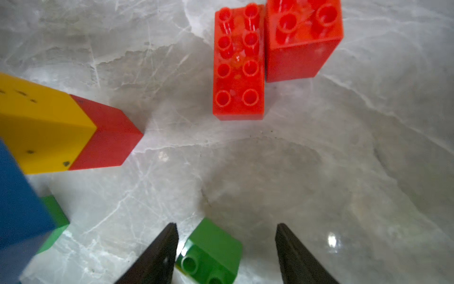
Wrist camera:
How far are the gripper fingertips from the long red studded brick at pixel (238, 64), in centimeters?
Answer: 9.5
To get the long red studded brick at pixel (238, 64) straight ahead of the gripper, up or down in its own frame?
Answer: up
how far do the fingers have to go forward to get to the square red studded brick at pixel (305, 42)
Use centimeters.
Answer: 2.2
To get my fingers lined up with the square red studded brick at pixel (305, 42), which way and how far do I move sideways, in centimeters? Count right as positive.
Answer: 3.5
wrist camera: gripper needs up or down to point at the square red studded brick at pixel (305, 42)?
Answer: up
